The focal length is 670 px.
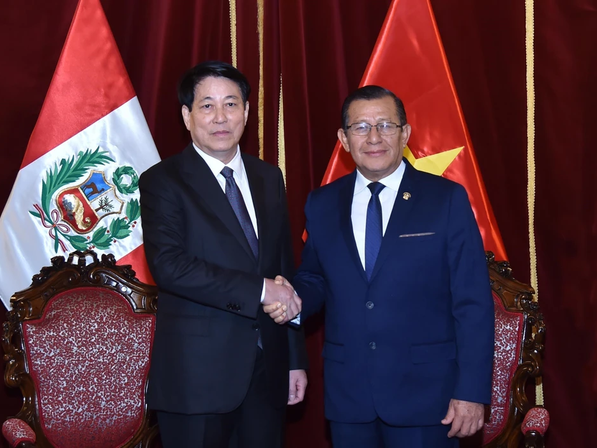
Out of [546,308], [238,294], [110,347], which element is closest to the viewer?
[238,294]

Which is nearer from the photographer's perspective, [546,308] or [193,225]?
[193,225]

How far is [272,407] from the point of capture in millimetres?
2088

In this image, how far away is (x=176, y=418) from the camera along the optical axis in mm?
2009

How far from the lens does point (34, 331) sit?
2.52 m

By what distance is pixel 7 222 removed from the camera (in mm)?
2760

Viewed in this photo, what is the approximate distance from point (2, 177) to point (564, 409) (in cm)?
279

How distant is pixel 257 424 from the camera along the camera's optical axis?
206 centimetres

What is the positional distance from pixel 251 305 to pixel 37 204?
51.6 inches

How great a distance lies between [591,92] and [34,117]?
2.50 meters

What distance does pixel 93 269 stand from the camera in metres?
2.64

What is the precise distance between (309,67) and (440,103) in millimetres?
704

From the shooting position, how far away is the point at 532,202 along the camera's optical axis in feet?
10.2

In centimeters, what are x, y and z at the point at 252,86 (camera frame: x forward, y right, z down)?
(330, -23, -68)

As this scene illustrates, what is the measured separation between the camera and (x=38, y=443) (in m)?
2.45

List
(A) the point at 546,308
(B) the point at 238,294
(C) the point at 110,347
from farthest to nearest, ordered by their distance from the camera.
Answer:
(A) the point at 546,308 → (C) the point at 110,347 → (B) the point at 238,294

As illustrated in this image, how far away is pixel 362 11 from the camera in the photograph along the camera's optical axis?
128 inches

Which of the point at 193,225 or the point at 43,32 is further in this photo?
the point at 43,32

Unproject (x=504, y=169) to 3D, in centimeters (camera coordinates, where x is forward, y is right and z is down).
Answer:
(317, 98, -26)

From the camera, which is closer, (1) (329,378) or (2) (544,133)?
(1) (329,378)

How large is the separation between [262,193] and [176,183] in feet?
0.97

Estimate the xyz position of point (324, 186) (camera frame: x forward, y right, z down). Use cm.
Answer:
(231, 9, -13)

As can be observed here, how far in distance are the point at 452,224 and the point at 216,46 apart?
1781mm
